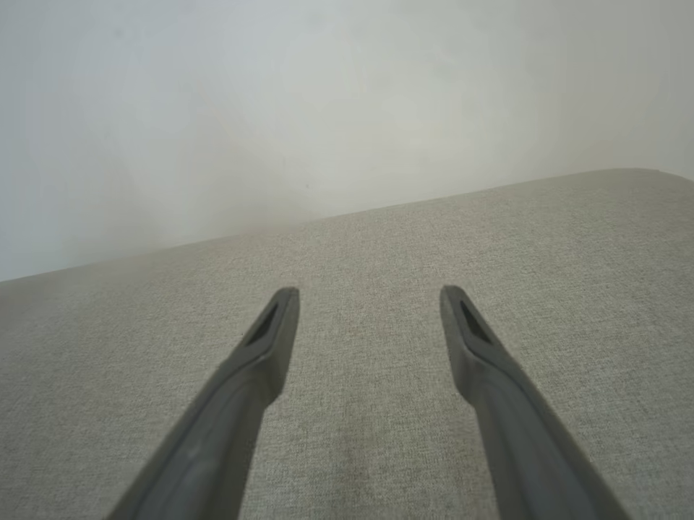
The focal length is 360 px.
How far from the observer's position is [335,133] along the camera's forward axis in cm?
50.5

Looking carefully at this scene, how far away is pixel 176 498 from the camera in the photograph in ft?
0.183

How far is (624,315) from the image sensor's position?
0.636 feet

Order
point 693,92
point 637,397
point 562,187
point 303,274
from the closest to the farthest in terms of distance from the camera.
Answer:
point 637,397, point 303,274, point 562,187, point 693,92

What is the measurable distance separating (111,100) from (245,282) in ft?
1.255

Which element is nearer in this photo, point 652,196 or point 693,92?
point 652,196

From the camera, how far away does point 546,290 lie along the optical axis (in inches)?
8.83

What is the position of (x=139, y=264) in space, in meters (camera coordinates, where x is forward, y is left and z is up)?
(0.405, 0.223, -0.005)

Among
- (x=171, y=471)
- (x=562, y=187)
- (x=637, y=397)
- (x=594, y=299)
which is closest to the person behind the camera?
(x=171, y=471)

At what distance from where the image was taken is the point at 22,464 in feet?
0.686

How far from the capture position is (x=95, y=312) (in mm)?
327

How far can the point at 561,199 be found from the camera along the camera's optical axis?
0.330m

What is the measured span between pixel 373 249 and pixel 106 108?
0.448 metres

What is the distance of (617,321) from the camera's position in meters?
0.192

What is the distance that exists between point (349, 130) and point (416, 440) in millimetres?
429

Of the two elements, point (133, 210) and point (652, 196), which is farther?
point (133, 210)

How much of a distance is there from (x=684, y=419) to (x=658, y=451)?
2.3 cm

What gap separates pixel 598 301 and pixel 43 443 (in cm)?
34.5

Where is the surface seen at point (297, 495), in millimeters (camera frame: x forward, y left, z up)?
(160, 22, -105)

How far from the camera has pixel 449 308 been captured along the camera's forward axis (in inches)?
3.80

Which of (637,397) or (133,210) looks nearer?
(637,397)

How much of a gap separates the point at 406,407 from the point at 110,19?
564 mm

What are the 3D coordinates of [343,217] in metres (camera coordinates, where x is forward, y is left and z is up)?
(0.406, 0.003, 0.048)
